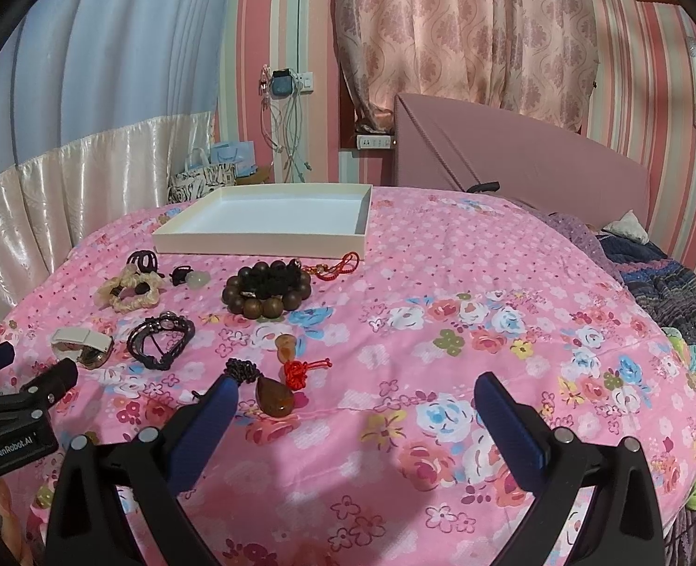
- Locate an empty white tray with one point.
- (260, 242)
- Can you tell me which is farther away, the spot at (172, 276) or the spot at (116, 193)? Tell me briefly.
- It would be the spot at (116, 193).
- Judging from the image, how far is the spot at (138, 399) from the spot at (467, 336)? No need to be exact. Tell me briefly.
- I'd say 28 centimeters.
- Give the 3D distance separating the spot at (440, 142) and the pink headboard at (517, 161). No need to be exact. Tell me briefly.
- Roughly 40 centimeters.
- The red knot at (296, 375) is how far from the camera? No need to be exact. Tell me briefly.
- The camera is 20 centimeters from the red knot at (296, 375).
